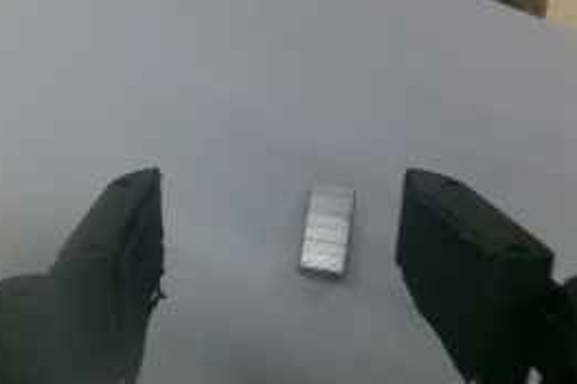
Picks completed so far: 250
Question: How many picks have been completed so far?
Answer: 250 picks have been completed so far.

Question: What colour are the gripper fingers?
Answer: Black

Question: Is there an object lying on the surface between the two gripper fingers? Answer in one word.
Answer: Yes

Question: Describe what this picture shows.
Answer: A small, shiny silver block with lines across it lies on a plain pale grey surface between two dark gripper fingers.

Question: From this photo, how wide is the staple strip at (325, 229)?
Answer: It's about 1.2 cm across.

